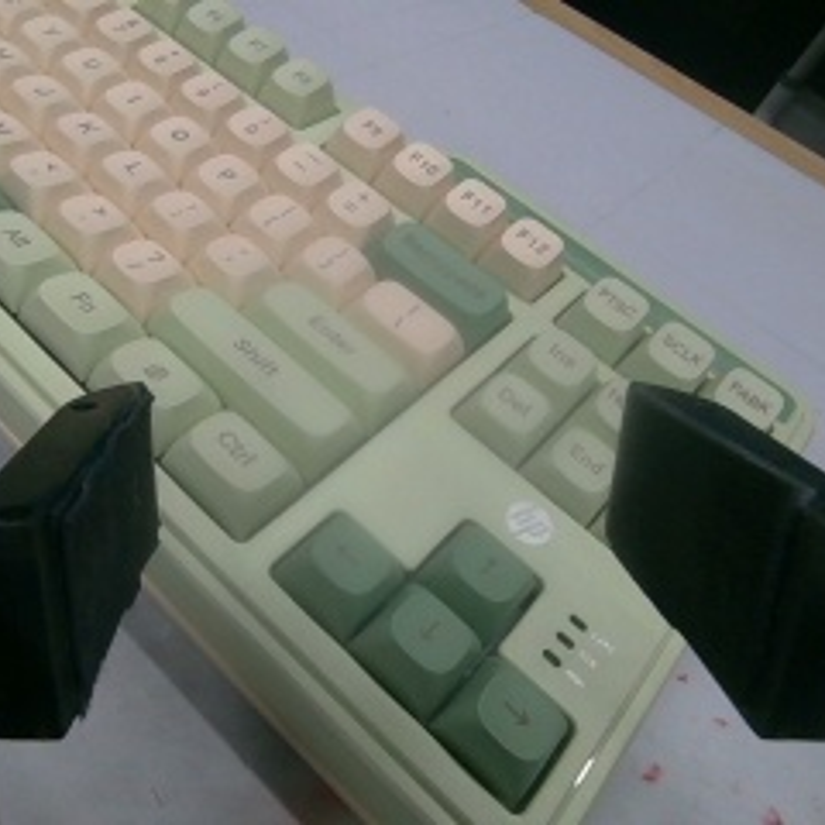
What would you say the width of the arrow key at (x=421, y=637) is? Maybe 1.8 cm.
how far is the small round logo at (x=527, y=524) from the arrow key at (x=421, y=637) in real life Roughly 4.0 cm.
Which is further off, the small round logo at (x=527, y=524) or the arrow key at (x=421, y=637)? The small round logo sits farther back.
